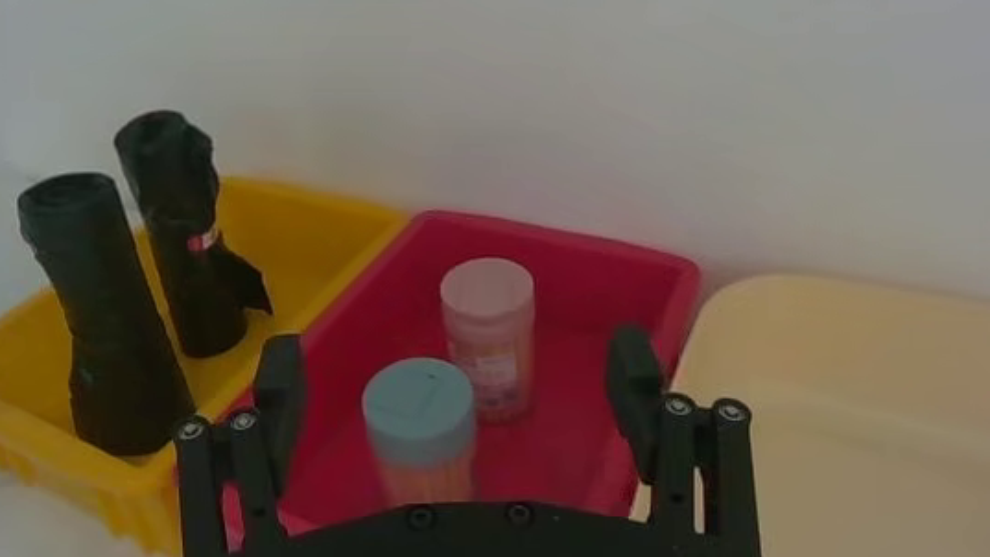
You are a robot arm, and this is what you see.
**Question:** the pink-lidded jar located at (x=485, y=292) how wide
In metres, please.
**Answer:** 0.044

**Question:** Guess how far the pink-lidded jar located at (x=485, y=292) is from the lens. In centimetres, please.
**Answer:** 38.2

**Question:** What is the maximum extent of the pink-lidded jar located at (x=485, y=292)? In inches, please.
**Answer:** 3.5

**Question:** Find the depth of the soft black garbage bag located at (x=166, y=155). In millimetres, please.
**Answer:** 403

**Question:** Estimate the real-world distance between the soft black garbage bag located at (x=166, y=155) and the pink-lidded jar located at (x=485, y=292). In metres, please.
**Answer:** 0.191

